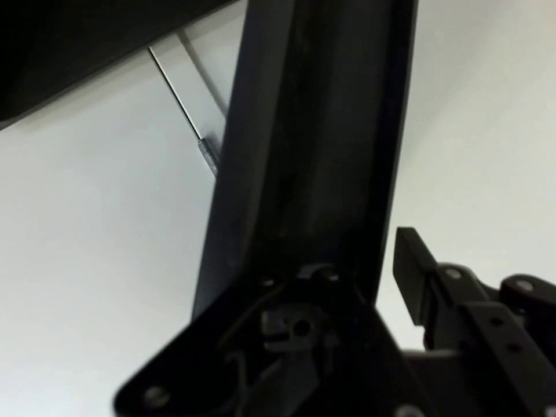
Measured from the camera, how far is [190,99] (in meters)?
0.667

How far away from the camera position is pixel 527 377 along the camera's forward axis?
0.076 m

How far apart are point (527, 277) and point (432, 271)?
2.7 cm

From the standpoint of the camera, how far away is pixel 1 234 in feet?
2.105

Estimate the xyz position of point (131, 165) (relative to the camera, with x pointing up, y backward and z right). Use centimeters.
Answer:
(6.6, -65.8, -22.2)

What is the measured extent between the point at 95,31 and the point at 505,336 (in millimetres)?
615

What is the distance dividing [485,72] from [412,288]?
0.627 metres

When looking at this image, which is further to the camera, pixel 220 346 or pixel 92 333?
pixel 92 333

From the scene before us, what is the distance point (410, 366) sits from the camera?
0.267ft

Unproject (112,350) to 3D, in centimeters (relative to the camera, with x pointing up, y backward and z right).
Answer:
(-20.9, -63.6, -24.3)

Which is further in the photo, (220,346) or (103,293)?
(103,293)

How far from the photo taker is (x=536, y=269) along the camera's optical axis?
641mm

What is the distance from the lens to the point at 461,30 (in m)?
0.660

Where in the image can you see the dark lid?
[325, 128]

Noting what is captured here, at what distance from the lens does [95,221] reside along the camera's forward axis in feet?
2.124

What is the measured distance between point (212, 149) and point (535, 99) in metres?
0.513

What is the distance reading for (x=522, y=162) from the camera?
649mm
